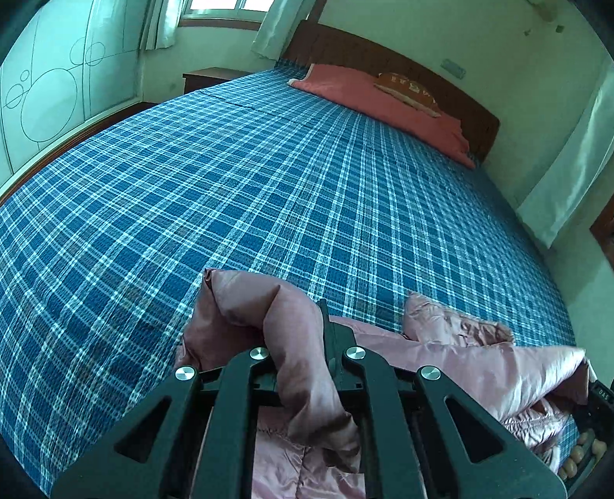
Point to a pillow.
378,101
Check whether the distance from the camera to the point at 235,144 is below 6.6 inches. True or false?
False.
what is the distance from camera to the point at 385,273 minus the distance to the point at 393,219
Around -3.5 inches.
